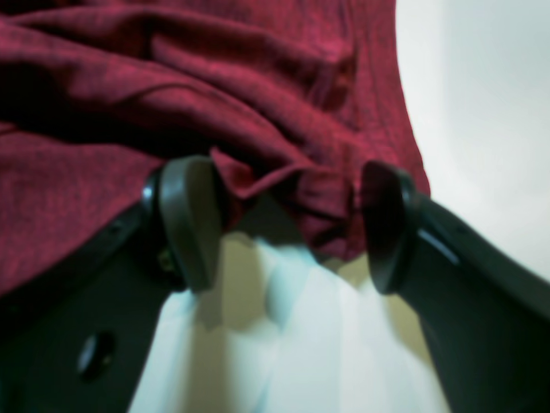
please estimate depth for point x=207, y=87 11.1 centimetres
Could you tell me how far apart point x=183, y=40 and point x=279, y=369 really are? 12.3 centimetres
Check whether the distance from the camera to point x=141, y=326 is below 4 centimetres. no
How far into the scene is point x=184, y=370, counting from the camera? 10.5 centimetres
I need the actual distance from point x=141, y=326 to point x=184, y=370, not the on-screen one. 3.7 centimetres
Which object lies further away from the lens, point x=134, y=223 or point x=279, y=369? point x=279, y=369
